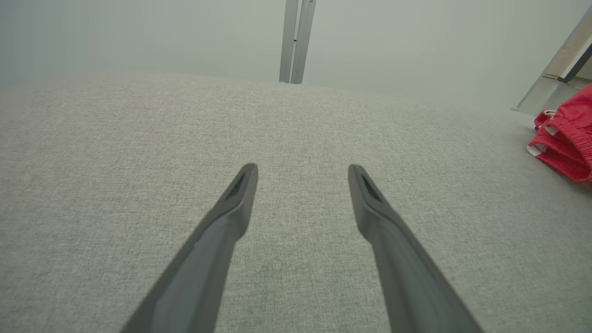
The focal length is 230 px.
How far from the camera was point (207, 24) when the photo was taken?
59.3 centimetres

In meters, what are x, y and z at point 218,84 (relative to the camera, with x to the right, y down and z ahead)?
(-0.120, -0.117, 0.352)

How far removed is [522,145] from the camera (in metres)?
0.335

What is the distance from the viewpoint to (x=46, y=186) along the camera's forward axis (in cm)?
16.8

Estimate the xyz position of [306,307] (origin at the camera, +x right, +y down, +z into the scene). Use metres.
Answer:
(0.007, 0.091, 0.136)

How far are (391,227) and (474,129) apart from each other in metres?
0.382

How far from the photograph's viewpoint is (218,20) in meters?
0.591

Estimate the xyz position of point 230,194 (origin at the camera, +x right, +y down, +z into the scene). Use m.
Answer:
(-0.024, 0.013, 0.084)

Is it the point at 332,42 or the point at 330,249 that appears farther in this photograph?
the point at 332,42

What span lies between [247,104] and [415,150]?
8.69 inches

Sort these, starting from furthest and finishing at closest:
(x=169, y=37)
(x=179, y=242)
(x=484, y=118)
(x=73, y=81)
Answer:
(x=169, y=37) → (x=484, y=118) → (x=73, y=81) → (x=179, y=242)

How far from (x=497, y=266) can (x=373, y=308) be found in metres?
0.117

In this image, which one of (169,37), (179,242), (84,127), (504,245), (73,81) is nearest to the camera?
(179,242)

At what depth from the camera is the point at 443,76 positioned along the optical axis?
0.788 m

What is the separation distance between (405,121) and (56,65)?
90.1 centimetres

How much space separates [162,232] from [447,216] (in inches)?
9.26

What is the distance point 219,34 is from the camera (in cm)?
61.2

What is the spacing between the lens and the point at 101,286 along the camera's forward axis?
0.417 feet

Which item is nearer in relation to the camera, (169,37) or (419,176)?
(419,176)

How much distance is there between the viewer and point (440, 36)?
0.692 m

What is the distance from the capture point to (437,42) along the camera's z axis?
2.312ft

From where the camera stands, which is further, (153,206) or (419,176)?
(419,176)
